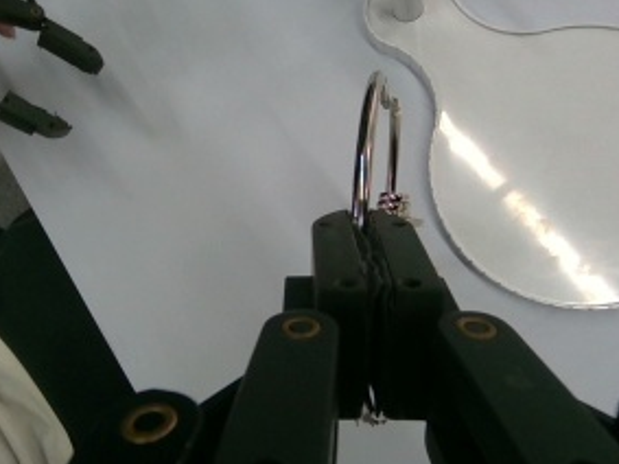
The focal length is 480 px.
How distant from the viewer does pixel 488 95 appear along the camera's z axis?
0.944 ft

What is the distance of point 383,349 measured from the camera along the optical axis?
8.2 cm

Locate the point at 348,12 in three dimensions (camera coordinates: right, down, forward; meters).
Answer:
(0.028, -0.155, 0.330)

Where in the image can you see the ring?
[370, 152]

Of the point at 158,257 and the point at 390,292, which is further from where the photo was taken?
the point at 158,257

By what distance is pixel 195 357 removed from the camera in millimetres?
335

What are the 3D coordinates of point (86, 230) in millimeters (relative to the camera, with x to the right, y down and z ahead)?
(-172, -1, 370)

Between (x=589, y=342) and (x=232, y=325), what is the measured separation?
222 millimetres

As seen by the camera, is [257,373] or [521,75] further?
[521,75]

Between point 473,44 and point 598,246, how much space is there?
142mm

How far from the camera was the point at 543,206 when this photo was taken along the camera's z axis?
0.273 metres

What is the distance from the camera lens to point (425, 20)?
0.994 feet

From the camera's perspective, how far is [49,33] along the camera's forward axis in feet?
0.967

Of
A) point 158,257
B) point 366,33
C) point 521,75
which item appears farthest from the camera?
point 158,257

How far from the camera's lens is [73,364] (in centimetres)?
44.0

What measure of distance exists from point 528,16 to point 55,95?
362 mm

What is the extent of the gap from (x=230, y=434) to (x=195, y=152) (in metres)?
0.320

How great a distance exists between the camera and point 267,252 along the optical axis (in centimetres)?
32.9
